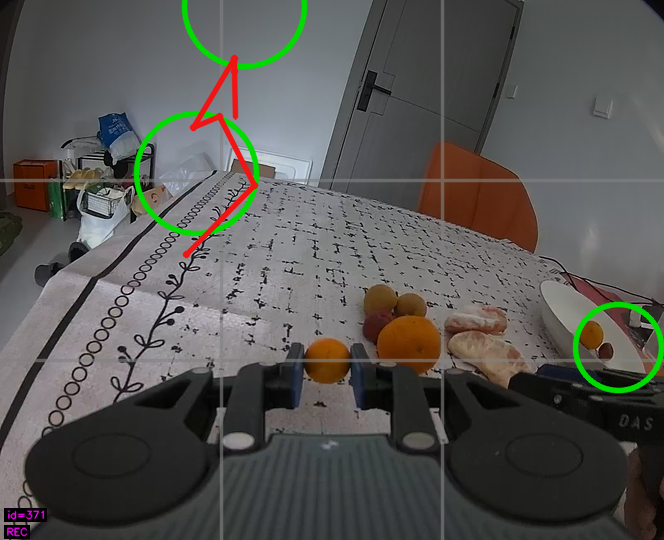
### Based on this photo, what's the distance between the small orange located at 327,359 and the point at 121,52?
208.4 centimetres

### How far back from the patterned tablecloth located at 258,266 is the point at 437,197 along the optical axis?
47.0 centimetres

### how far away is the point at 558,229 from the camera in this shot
100.4 centimetres

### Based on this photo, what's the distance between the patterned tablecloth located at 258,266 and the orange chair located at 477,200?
80.3 centimetres

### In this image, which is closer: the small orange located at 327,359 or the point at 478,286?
the small orange located at 327,359

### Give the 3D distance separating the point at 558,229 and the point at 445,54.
113.5 centimetres

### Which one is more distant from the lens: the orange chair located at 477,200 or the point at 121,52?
the point at 121,52

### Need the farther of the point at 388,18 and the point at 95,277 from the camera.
the point at 388,18

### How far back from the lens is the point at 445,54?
131.0 centimetres

